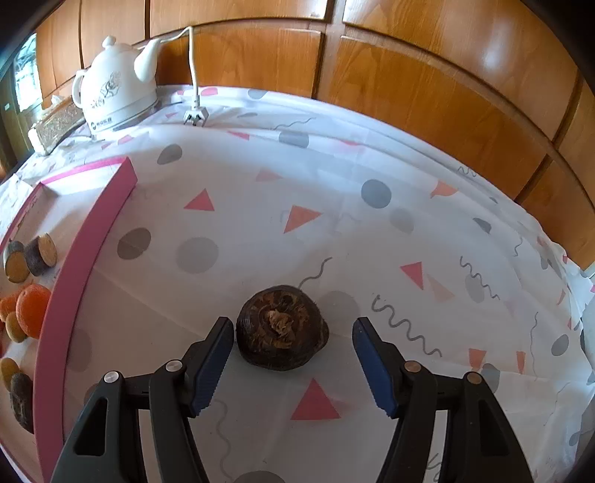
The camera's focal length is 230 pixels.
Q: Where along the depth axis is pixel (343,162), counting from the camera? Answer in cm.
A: 20.3 cm.
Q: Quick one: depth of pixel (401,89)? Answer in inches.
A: 8.7 in.
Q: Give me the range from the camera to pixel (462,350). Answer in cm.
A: 13.0 cm.
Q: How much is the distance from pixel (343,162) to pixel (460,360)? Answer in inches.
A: 7.9 in.
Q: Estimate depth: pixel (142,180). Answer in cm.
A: 18.1 cm.
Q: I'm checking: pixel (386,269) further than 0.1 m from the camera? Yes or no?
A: Yes.
